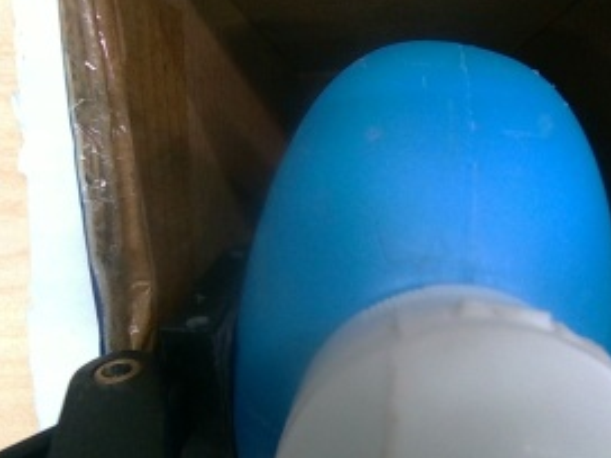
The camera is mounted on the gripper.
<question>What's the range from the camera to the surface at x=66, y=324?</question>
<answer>26.3 centimetres or so.</answer>
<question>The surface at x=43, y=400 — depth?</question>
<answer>Its depth is about 27.3 centimetres.</answer>
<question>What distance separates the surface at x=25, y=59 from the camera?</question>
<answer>Estimated at 25.0 centimetres.</answer>
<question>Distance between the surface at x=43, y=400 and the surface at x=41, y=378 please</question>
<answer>About 1.3 centimetres.</answer>
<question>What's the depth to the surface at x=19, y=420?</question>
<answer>About 28.4 centimetres.</answer>
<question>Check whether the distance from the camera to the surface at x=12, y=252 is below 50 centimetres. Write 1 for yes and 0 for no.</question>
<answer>1</answer>
